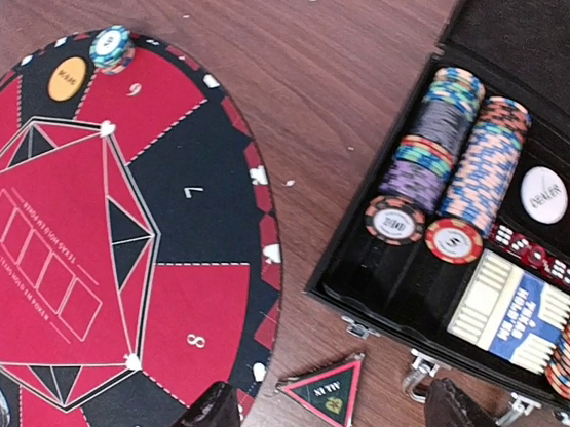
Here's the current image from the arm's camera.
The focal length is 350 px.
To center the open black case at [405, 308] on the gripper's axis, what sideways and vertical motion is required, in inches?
Move 2.2 inches right and 2.9 inches down.

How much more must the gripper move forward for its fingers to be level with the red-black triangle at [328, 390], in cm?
Approximately 9.9 centimeters.

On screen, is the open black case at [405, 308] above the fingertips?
Yes.

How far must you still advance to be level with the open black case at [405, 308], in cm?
The open black case at [405, 308]: 13.2 centimeters.

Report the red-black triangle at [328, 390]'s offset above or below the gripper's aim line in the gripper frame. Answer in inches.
Move 4.9 inches down.

